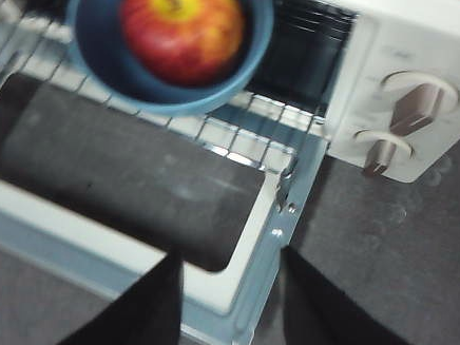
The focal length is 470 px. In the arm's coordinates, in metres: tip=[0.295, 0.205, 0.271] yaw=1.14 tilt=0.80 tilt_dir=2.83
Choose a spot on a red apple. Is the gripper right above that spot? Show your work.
Red apple: pixel (181, 21)
Where the gripper would land: (267, 328)
Error right in the image ~ -0.040 m
Error up in the image ~ 0.156 m
Image right, in the arm's axes = (cos(yaw), sin(yaw)) = (cos(1.14), sin(1.14)) = (0.418, 0.909)
Image up, in the arm's axes = (-sin(yaw), cos(yaw)) = (-0.909, 0.418)
Move = error right * image right + error up * image up = -0.040 * (0.418, 0.909) + 0.156 * (-0.909, 0.418) = (-0.159, 0.029) m
Target = tip + move = (0.295, 0.205) + (-0.159, 0.029) = (0.136, 0.234) m
Distance to move = sqrt((-0.159)**2 + 0.029**2) = 0.162 m
Lined up (within 0.02 m)? 0.162 >= 0.02, so no
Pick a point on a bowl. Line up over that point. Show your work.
Bowl: pixel (243, 65)
Where the gripper would land: (267, 328)
Error right in the image ~ -0.006 m
Error up in the image ~ 0.143 m
Image right, in the arm's axes = (cos(yaw), sin(yaw)) = (cos(1.14), sin(1.14)) = (0.418, 0.909)
Image up, in the arm's axes = (-sin(yaw), cos(yaw)) = (-0.909, 0.418)
Move = error right * image right + error up * image up = -0.006 * (0.418, 0.909) + 0.143 * (-0.909, 0.418) = (-0.132, 0.054) m
Target = tip + move = (0.295, 0.205) + (-0.132, 0.054) = (0.163, 0.259) m
Distance to move = sqrt((-0.132)**2 + 0.054**2) = 0.143 m
Lined up before the move (within 0.02 m)? 0.143 >= 0.02, so no
